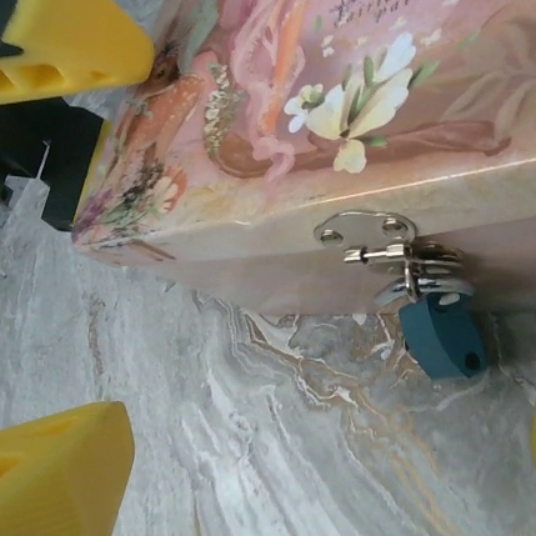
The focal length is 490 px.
Prompt: If you pan a magnifier downward starting at the photo's top edge, which of the silver clasp at (389, 250) or the small blue padlock at (445, 336) does it pass over first?
Response: the silver clasp

Prompt: Would the small blue padlock at (445, 336) mostly fit inside a crop of the image's right half?
Response: yes

Prompt: After a quarter turn clockwise of the image, which of the silver clasp at (389, 250) or the small blue padlock at (445, 336) lies closer to the left edge?
Response: the small blue padlock

Prompt: Does the small blue padlock at (445, 336) come after or before the image centre in a left-to-right scan?
Response: after

